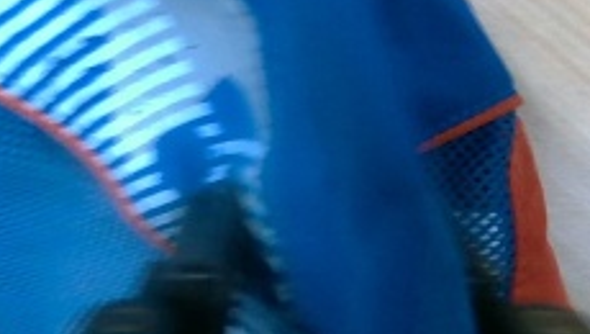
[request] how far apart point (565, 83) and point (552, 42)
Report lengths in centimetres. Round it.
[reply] 1
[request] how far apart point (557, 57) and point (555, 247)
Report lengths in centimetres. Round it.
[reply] 5
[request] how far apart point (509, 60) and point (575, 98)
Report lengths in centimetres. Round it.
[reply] 2
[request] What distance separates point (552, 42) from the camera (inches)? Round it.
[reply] 6
